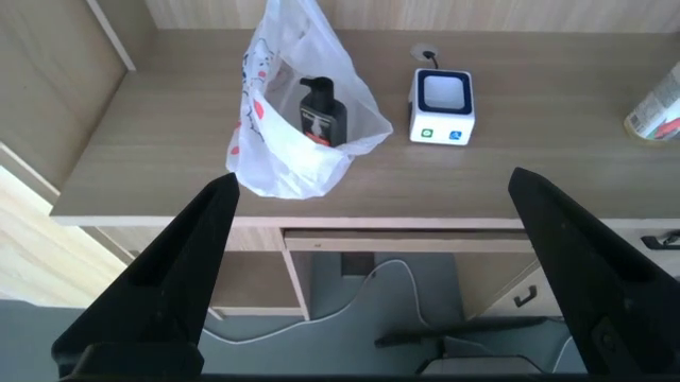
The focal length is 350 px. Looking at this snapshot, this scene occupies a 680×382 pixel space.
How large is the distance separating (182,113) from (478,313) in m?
0.927

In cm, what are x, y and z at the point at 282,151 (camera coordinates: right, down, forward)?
(-7.0, -6.2, 46.4)

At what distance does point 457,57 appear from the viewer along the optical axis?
73.0 centimetres

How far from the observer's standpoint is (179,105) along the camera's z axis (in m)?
0.646

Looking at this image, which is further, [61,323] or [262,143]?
[61,323]

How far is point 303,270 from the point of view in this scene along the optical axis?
0.923 metres

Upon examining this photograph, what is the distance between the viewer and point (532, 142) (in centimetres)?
59.8

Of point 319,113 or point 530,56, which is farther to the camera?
point 530,56

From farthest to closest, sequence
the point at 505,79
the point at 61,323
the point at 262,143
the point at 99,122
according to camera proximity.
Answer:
the point at 61,323 → the point at 505,79 → the point at 99,122 → the point at 262,143

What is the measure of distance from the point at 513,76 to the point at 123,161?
723mm

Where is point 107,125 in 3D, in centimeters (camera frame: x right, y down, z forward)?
(-39.2, -12.7, 61.6)

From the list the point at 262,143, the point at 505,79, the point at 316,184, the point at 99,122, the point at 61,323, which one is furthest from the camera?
the point at 61,323

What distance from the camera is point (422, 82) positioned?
58.6 centimetres

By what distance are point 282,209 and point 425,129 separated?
0.260 meters

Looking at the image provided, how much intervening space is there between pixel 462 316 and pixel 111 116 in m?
1.083

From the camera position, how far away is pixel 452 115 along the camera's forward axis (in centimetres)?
55.2

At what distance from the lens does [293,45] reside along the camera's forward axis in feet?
2.121

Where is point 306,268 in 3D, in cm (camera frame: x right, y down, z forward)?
(-8.0, 19.3, 98.4)

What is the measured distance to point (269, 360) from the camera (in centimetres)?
106.3

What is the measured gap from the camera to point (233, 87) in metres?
0.675

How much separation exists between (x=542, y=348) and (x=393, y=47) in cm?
98.9

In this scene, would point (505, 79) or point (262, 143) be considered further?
point (505, 79)

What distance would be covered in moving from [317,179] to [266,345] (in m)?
0.796
